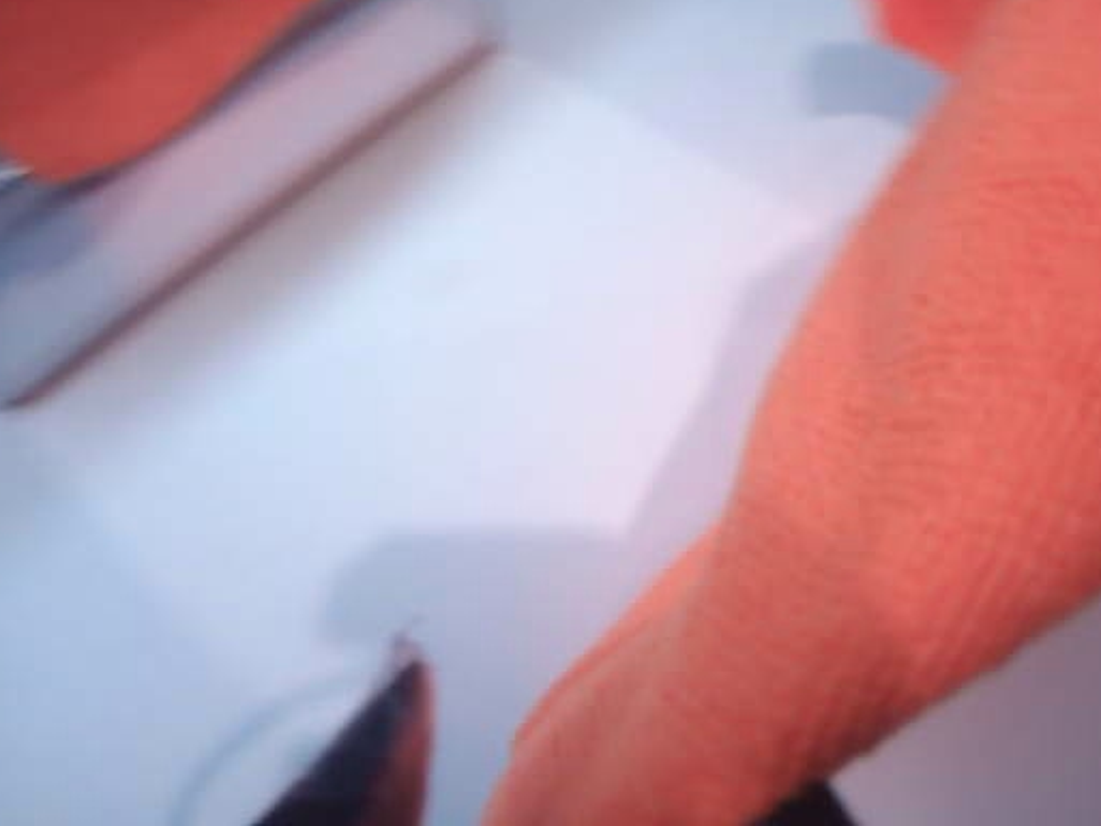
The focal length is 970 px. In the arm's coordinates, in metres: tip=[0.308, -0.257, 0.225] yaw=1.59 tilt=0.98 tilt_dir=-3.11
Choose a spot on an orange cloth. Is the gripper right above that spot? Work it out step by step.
Orange cloth: at (1069, 337)
Going straight down, the gripper lands at: (631, 775)
Offset right in the picture ~ 0.050 m
Offset up in the picture ~ 0.035 m
Picture right, in the arm's axes = (cos(yaw), sin(yaw)) = (cos(1.59), sin(1.59)) = (-0.019, 1.000)
Picture up, in the arm's axes = (-sin(yaw), cos(yaw)) = (-1.000, -0.019)
Move = offset right * picture right + offset up * picture up = 0.050 * (-0.019, 1.000) + 0.035 * (-1.000, -0.019) = (-0.036, 0.049) m
New position = tip + move = (0.308, -0.257) + (-0.036, 0.049) = (0.272, -0.208) m
Length of the move = sqrt((-0.036)**2 + 0.049**2) = 0.061 m
Lined up (within 0.02 m)? 0.061 >= 0.02, so no
